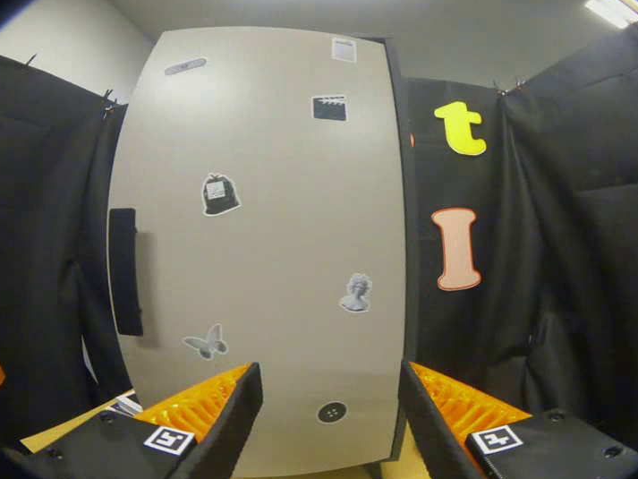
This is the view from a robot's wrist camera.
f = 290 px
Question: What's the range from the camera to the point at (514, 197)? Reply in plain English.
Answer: The range from the camera to the point at (514, 197) is 81.0cm.

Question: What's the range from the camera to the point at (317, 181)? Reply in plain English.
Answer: The range from the camera to the point at (317, 181) is 30.7cm.

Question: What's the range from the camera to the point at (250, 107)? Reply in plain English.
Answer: The range from the camera to the point at (250, 107) is 28.7cm.

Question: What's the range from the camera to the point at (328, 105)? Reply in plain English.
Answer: The range from the camera to the point at (328, 105) is 31.4cm.

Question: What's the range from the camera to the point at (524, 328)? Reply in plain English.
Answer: The range from the camera to the point at (524, 328) is 71.5cm.

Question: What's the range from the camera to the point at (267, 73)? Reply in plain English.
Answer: The range from the camera to the point at (267, 73) is 29.3cm.

